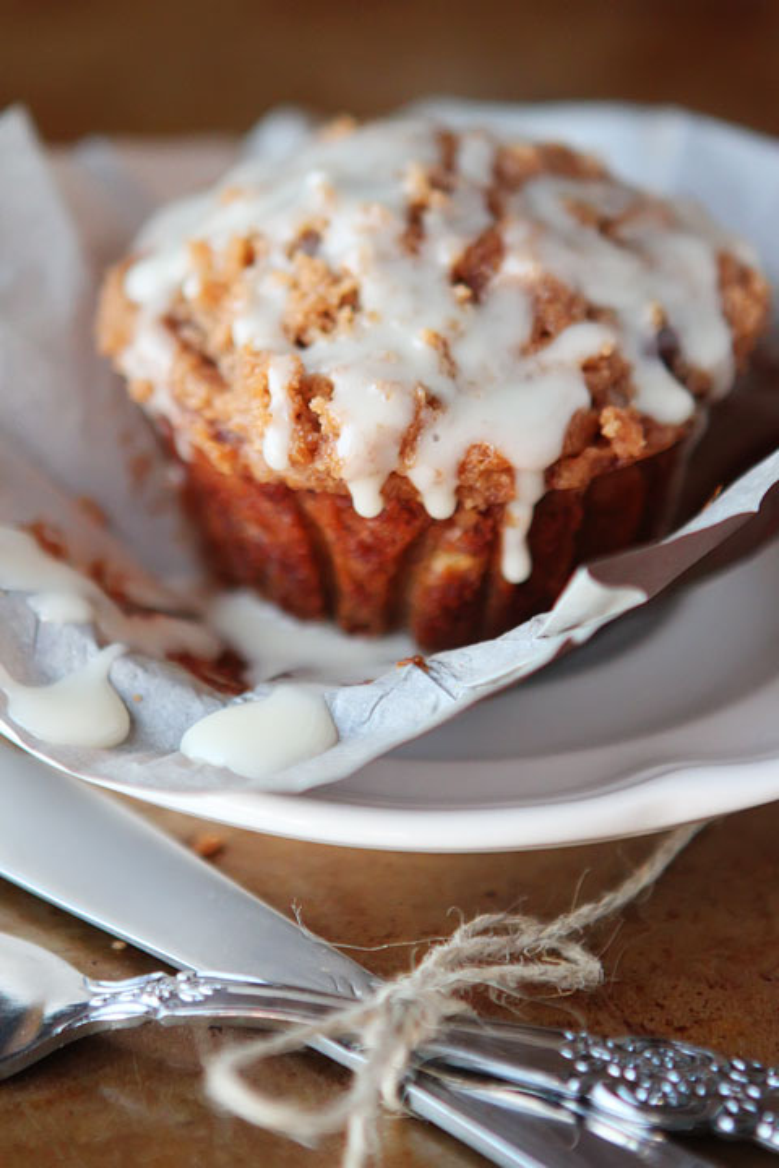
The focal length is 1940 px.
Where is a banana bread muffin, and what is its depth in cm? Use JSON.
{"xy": [426, 367], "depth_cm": 22.0}
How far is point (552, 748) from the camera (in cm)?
21.5
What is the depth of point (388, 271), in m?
0.229
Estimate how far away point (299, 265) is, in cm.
23.2
